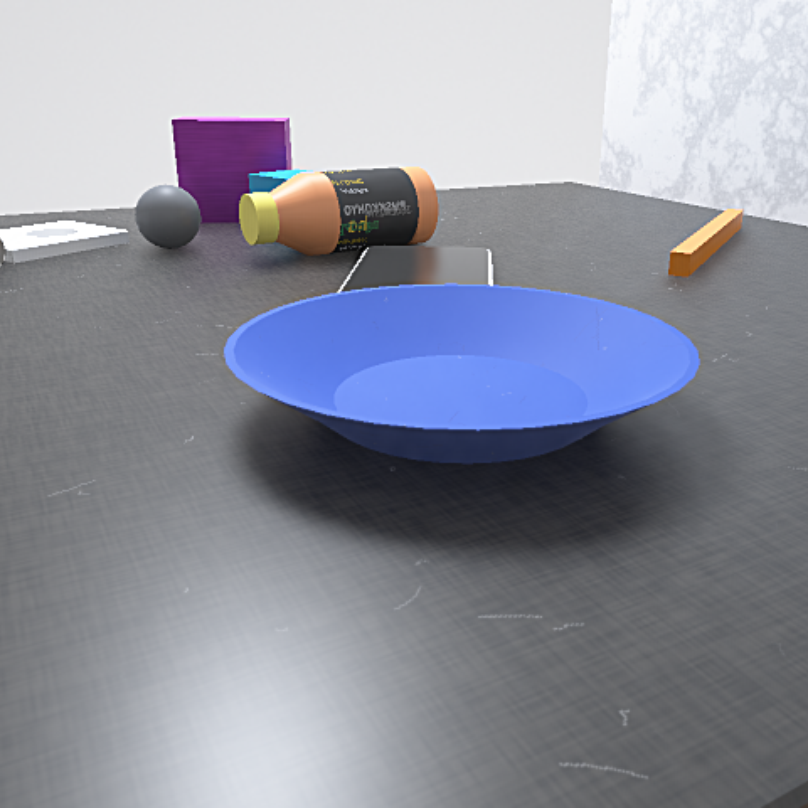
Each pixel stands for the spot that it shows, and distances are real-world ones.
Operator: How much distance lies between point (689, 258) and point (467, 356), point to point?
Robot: Roughly 209 mm.
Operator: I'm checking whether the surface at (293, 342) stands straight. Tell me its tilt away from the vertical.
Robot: Roughly 53°.
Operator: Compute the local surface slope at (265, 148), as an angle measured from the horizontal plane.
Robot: Roughly 90°.
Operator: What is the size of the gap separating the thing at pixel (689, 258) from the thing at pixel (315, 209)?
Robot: Roughly 152 mm.
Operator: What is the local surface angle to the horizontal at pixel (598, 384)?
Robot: Roughly 27°.
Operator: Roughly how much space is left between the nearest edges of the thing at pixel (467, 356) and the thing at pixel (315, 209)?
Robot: Roughly 167 mm.
